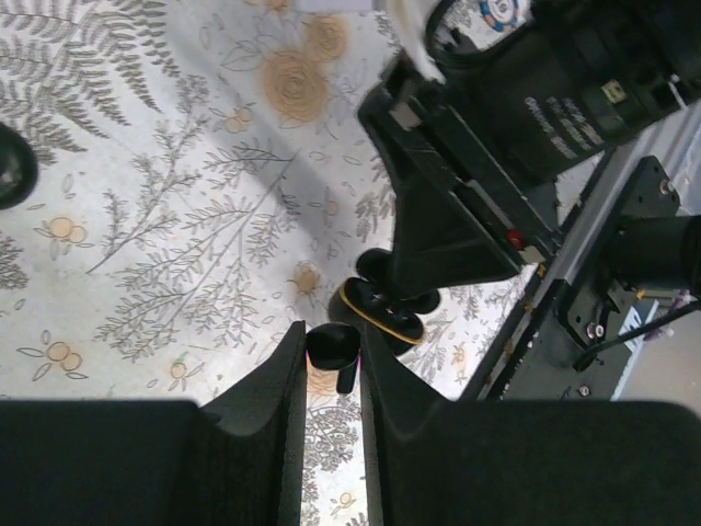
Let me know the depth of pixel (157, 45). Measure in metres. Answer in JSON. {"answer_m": 0.250}
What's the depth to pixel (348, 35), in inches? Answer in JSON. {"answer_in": 12.1}
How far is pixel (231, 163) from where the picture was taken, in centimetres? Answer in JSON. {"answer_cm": 26.9}
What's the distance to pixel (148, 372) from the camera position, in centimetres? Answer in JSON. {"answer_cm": 24.7}
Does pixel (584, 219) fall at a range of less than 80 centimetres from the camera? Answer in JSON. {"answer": true}
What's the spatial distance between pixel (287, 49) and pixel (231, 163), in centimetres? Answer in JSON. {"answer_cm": 8.0}
